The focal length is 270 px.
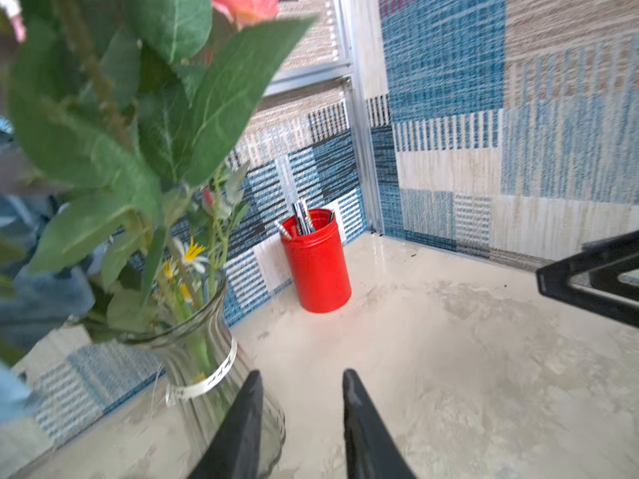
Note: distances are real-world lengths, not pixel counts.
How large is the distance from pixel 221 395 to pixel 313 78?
21.37 inches

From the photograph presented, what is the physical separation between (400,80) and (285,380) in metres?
0.565

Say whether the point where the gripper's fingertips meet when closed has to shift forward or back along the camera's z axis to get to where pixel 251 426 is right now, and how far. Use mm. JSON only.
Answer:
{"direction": "back", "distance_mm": 23}

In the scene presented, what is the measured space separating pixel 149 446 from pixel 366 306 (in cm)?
37.0

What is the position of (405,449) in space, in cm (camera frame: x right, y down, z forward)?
(8.9, 20.6, 29.3)

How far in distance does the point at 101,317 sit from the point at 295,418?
0.857ft

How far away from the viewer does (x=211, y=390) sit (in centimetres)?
23.0

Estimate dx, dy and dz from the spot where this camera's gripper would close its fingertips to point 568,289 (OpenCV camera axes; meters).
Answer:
(0.144, -0.022, 0.062)

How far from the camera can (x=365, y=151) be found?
2.274ft

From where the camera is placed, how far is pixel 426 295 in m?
0.481

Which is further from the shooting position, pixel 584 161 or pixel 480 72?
pixel 480 72

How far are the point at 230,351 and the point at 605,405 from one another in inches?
14.83

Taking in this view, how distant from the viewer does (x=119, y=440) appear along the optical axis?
367mm

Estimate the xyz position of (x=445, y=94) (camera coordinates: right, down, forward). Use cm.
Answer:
(23.0, -25.2, 50.1)

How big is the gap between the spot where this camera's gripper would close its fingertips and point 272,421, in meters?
0.244

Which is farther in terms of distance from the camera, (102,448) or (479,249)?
(479,249)

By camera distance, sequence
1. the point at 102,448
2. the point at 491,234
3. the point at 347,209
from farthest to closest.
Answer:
the point at 347,209
the point at 491,234
the point at 102,448

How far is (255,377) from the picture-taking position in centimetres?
8.7

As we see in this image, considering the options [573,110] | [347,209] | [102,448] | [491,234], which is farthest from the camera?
[347,209]

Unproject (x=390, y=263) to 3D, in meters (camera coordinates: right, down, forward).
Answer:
(0.150, 0.047, 0.588)

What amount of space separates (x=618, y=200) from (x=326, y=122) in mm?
505

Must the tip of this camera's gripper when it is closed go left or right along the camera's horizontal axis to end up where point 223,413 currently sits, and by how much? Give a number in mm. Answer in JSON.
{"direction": "left", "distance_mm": 82}

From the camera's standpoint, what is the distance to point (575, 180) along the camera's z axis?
1.385 ft

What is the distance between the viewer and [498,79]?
0.433 metres

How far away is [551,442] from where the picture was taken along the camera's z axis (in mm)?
276

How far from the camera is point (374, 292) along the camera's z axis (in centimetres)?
51.6

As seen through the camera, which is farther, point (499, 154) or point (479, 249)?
point (479, 249)
